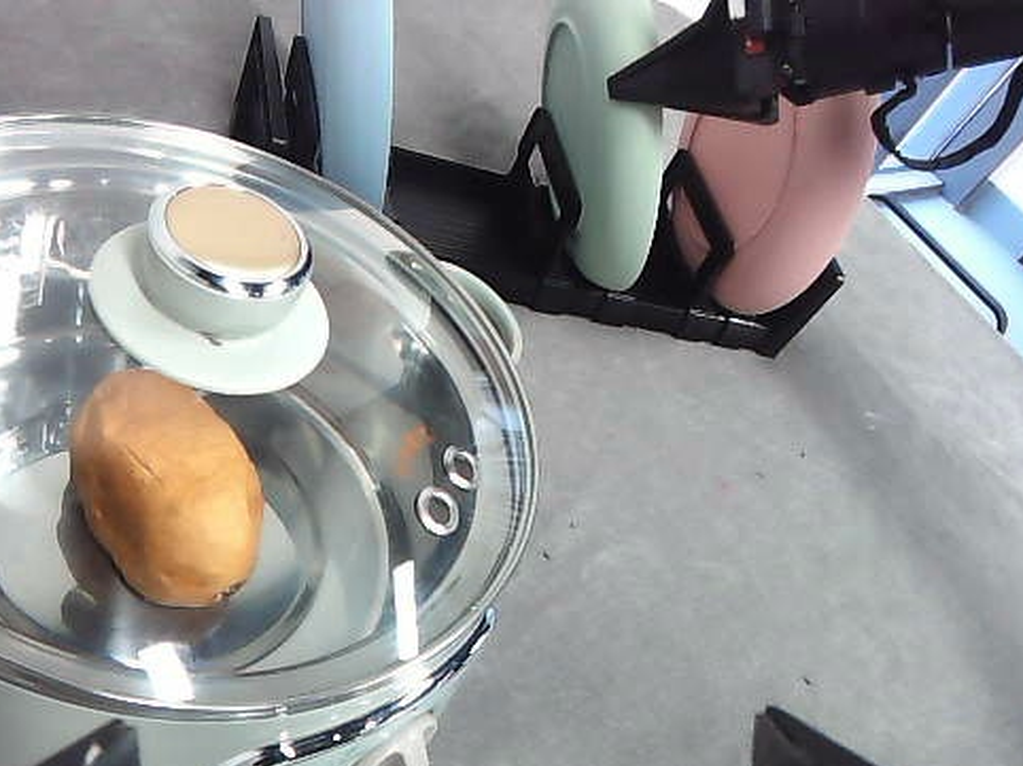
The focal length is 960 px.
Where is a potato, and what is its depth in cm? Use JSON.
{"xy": [162, 472], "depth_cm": 33.1}
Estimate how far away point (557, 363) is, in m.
0.625
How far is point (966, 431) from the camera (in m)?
0.784
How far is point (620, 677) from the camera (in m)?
0.493
